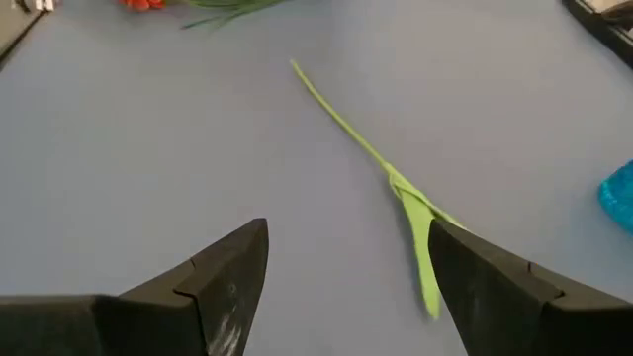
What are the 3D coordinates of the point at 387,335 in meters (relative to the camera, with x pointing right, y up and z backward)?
(0.041, -0.099, -0.202)

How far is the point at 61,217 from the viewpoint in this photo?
23.6 cm

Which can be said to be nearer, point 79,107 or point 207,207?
point 207,207

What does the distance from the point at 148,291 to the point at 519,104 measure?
1.316ft

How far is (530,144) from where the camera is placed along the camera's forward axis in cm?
31.7

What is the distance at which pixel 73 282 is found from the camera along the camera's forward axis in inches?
8.20

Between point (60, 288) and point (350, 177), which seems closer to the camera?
point (60, 288)

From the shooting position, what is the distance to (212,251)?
0.079 m

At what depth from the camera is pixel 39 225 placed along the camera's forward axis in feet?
0.755

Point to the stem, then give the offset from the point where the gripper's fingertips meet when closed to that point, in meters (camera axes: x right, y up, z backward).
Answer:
[366,148], offset (0.030, 0.046, -0.188)

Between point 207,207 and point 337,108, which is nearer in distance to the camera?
point 207,207

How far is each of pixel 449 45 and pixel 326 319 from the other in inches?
14.99

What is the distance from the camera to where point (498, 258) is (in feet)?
0.251

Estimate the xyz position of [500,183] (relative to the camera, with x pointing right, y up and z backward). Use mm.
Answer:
(158, -4, -284)

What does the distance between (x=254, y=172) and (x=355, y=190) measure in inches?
3.39

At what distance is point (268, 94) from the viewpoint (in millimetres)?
335

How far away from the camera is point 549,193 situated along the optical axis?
280 mm

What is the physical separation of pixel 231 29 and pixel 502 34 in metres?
0.374
